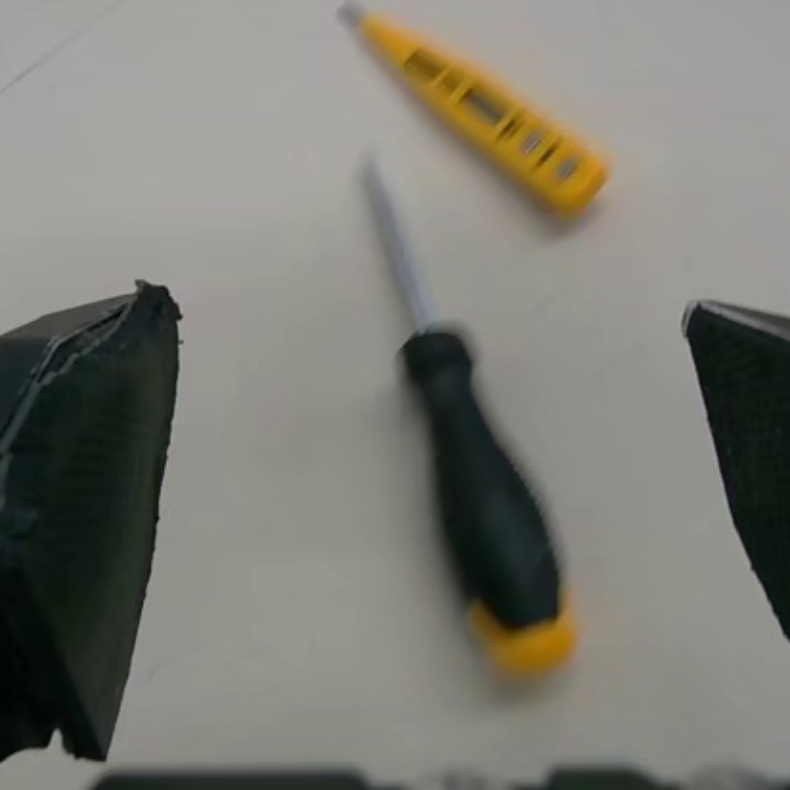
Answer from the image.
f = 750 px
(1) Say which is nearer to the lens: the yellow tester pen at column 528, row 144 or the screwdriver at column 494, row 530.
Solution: That would be the screwdriver.
